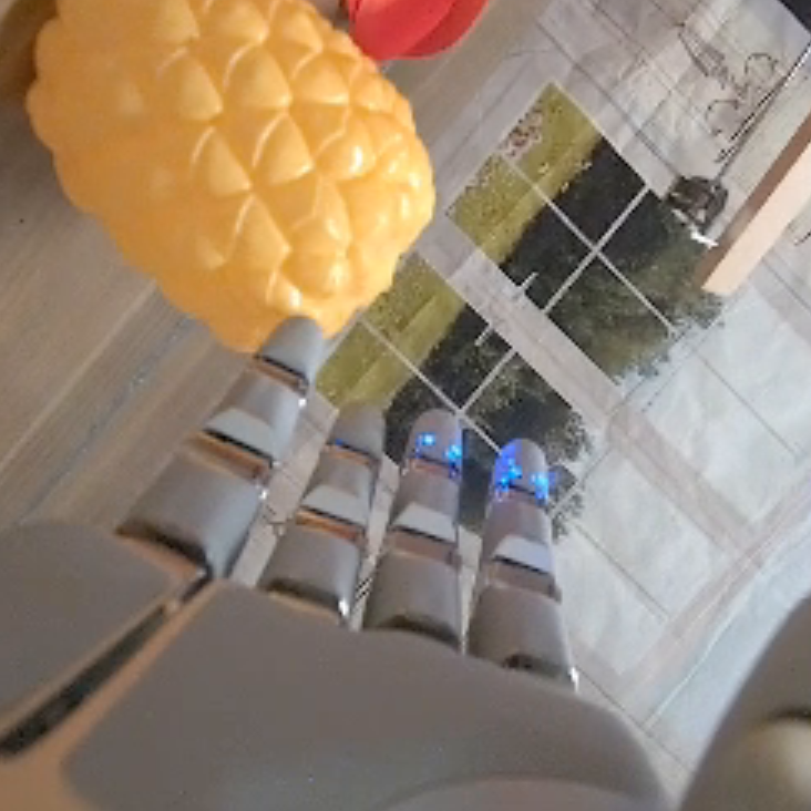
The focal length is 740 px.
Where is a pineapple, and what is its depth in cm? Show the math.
Position in the image: (221, 117)
Edges: (117, 242), (331, 28)
Apparent size = √((331 - 117)² + (242 - 28)²) = 303 px
True size ≈ 7.5 cm
Distance from the camera = focal length · true size / apparent size = 740 · 7.5 / 303 = 18.3 cm
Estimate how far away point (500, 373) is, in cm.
71.1
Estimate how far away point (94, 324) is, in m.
0.337
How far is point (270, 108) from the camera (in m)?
0.177
